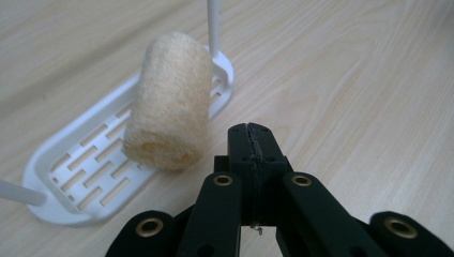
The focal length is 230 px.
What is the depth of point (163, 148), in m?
0.134
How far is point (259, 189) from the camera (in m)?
0.079
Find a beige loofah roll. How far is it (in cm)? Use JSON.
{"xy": [166, 130], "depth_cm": 12.8}
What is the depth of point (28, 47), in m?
0.211
